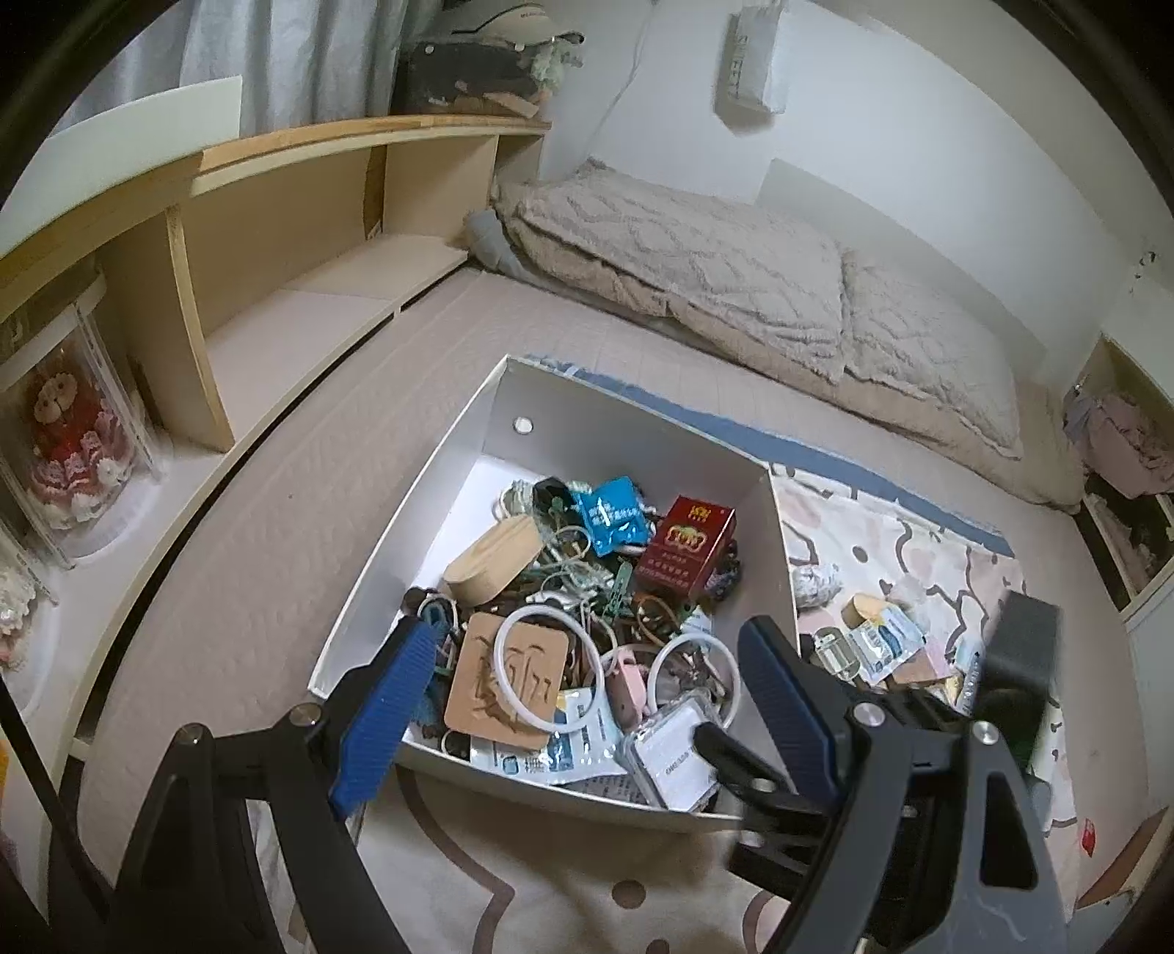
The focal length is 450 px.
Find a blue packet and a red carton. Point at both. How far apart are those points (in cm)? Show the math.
Blue packet: at (613, 514), depth ≈ 37.4 cm
Red carton: at (687, 547), depth ≈ 35.5 cm
Offset in the image plane ≈ 6.4 cm
Depth offset = 37.4 − 35.5 = 1.9 cm
Distance = √(offset in the image plane² + depth offset²) = √(6.4² + 1.9²) = 6.7 cm
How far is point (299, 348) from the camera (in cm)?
45.5
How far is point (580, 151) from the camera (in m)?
0.880
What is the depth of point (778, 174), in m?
0.813
